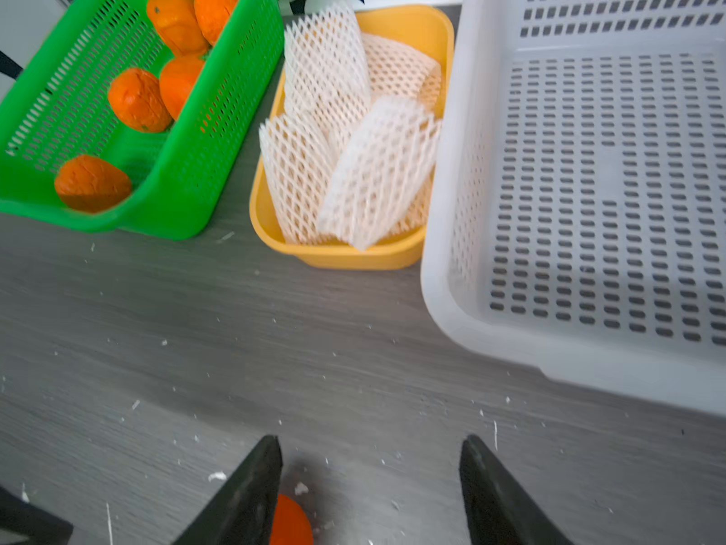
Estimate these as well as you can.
How far apart are the fingertips and the white basket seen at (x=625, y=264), in inches? Roughly is fine.
Answer:
10 in.
How far apart are the fingertips and the yellow tub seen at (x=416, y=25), in inches? Roughly is fine.
Answer:
14 in.
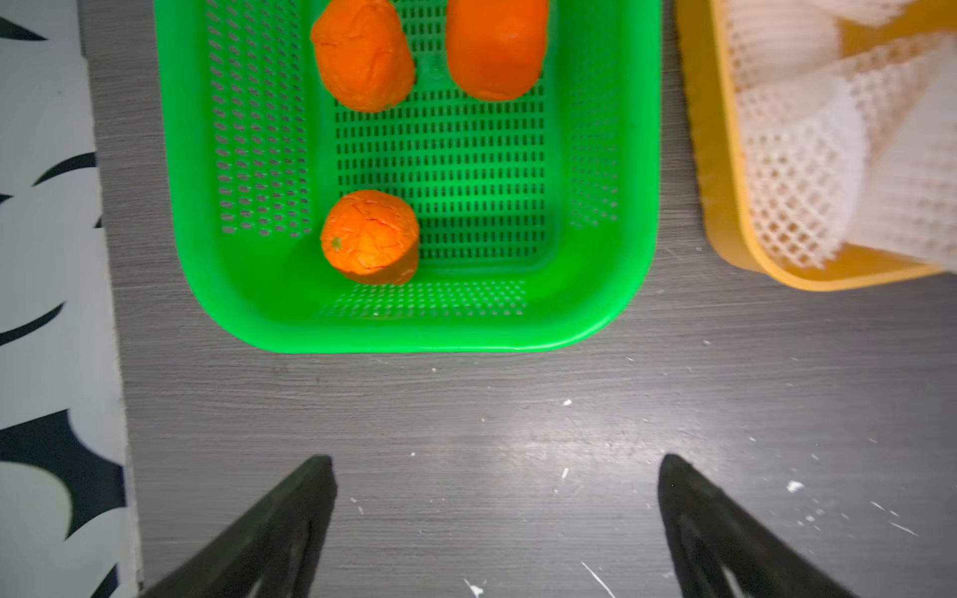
How far apart are the fingertips and the bare orange seen at (x=370, y=231), in inches? Roughly is fine.
Answer:
7 in.
How far apart are the fingertips and the green basket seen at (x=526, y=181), in inches? Roughly is fine.
Answer:
8 in.
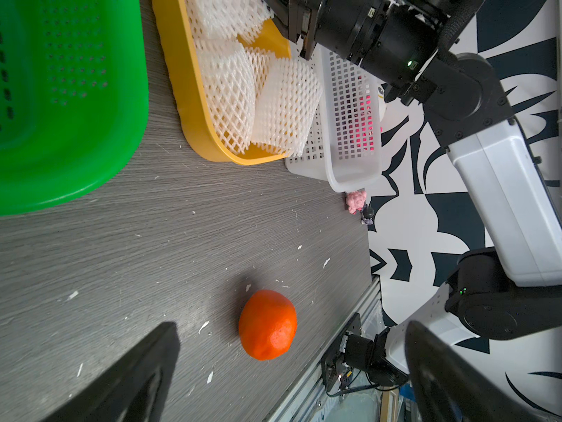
How far apart are the fingertips and the yellow tub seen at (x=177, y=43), in inches? Roughly is fine.
Answer:
10 in.
How far apart are the fingertips and the green basket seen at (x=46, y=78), in inches? Roughly is fine.
Answer:
9 in.
